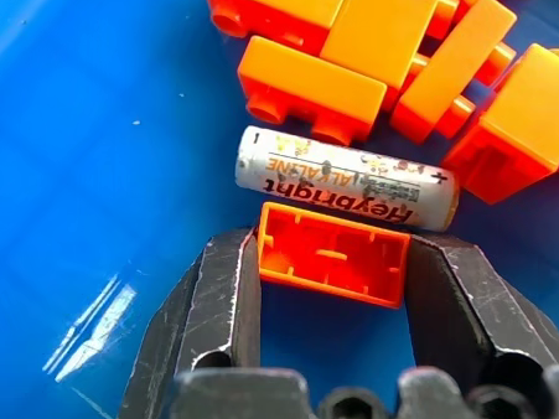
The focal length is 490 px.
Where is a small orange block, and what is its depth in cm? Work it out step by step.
Location: (309, 249)
Opposite edges: (258, 239), (405, 271)
Size in the image = sqrt((405 - 258)**2 + (271 - 239)**2) = 150 px
Physical size ~ 2.9 cm
Distance = focal length * physical size / size in the image = 490 * 2.9 / 150 = 9.5 cm
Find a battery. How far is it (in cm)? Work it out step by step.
Location: (281, 165)
Opposite edges: (238, 155), (456, 204)
Size in the image = sqrt((456 - 238)**2 + (204 - 155)**2) = 223 px
Physical size ~ 4.6 cm
Distance = focal length * physical size / size in the image = 490 * 4.6 / 223 = 10.1 cm
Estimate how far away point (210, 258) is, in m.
0.084
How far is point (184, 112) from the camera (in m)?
0.117
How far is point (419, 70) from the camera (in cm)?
10.4
